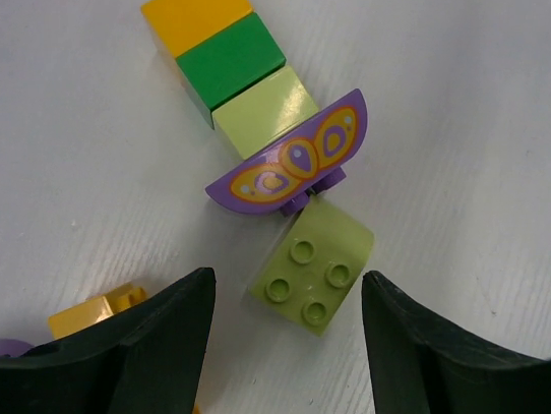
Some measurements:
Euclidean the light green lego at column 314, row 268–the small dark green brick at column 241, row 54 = 76 mm
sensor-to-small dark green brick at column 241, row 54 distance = 127 mm
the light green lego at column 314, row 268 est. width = 29 mm
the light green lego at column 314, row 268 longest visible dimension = 47 mm
